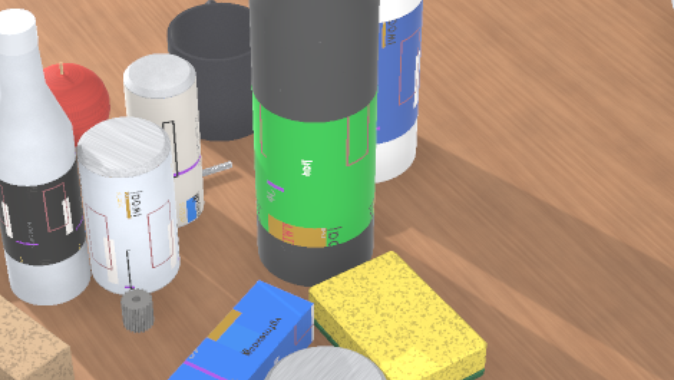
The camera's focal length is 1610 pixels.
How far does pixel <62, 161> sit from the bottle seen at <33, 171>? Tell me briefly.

Straight line: 0.8 inches.

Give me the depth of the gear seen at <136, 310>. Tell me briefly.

Approximately 45.1 inches.

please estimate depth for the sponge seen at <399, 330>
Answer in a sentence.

The camera is 44.1 inches from the sponge seen at <399, 330>.

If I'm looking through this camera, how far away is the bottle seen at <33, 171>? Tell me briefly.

43.2 inches or so.

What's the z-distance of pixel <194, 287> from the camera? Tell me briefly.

Close to 47.1 inches.

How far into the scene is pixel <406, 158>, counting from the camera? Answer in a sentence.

It's 50.8 inches away.

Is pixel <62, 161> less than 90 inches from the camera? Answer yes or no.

yes

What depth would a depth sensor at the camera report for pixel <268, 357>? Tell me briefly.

Roughly 43.1 inches.

